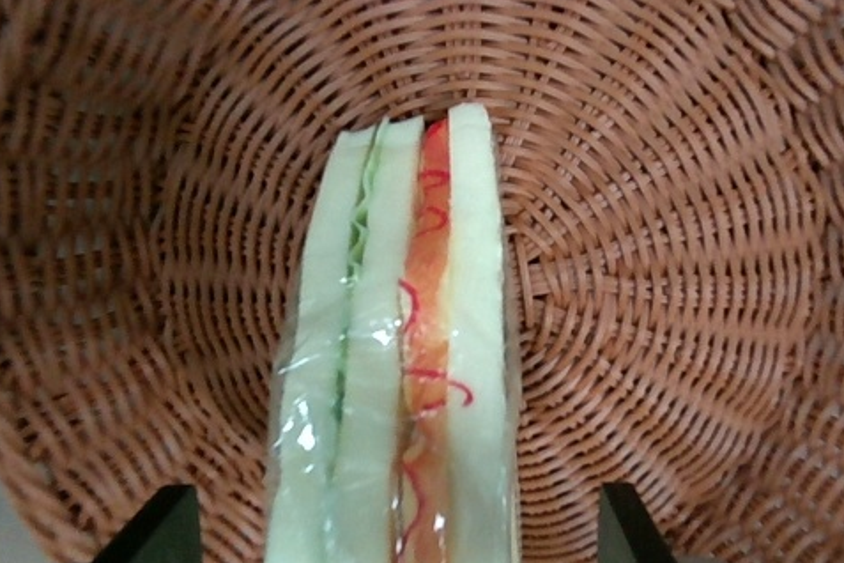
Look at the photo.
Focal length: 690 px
How far forward must the end effector still travel before its fingertips draw even with the round orange-brown wicker basket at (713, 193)? Tell me briefly.
Around 2.3 inches forward.
Looking at the image, how far left or right of the fingertips is the round orange-brown wicker basket? Tell me briefly.
My estimate is 3.2 inches to the right.
Work out how much the end effector should move sideways and vertically to point at the sandwich. Tell me briefly.
Move 0.3 inches to the left and 1.1 inches up.
